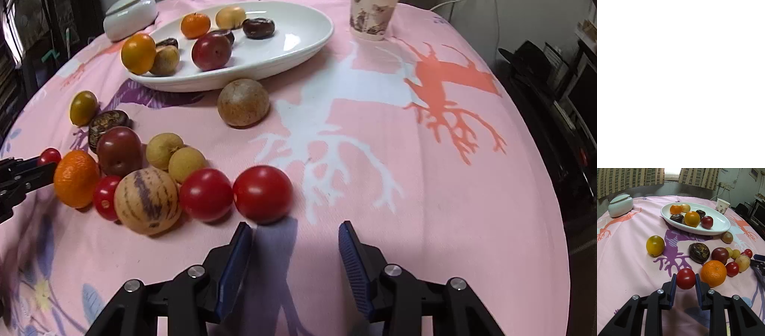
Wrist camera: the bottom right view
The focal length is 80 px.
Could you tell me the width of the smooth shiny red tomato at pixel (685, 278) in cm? 2.6
